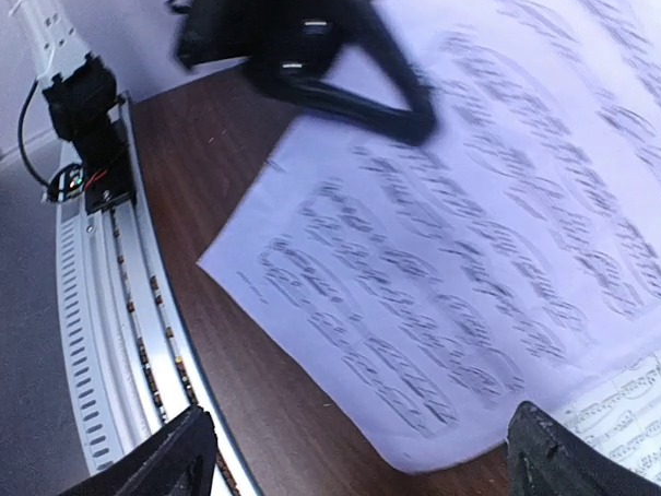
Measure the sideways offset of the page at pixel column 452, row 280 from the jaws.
Right: 1.6 inches.
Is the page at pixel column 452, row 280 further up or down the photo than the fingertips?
Up.
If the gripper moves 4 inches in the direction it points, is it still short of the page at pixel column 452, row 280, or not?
Nope.
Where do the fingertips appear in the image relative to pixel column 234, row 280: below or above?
Below.
